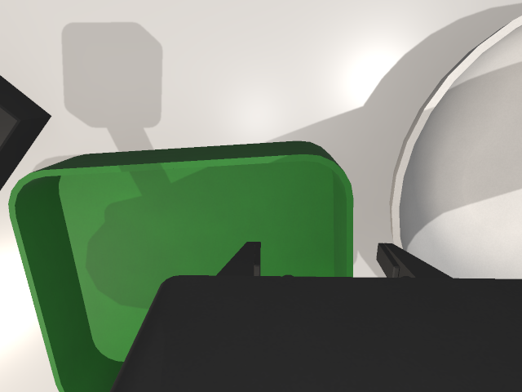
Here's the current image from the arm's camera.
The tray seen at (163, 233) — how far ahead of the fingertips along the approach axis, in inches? Approx. 1.6 inches.
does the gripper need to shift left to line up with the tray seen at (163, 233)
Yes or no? Yes
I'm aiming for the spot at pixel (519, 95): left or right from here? Right, I think.
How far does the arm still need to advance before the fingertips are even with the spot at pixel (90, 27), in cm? About 4.8 centimetres along the axis.
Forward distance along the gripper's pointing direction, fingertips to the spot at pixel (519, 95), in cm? 3.8 centimetres forward.
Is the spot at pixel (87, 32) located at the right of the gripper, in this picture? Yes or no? No
